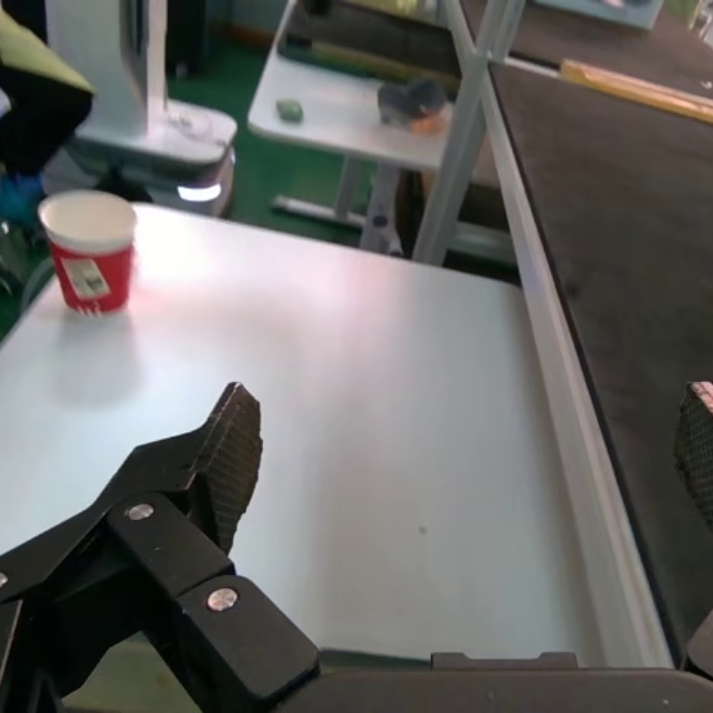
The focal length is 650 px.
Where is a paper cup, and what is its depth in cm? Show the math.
Position in the image: (88, 219)
Opposite edges: (87, 190), (87, 312)
Apparent size = 312 - 190 = 122 px
True size: about 12.7 cm
Depth = focal length * true size / apparent size = 650 * 12.7 / 122 = 67.7 cm
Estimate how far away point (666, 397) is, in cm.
41.1
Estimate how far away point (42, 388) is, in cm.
61.1
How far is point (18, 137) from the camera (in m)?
1.65
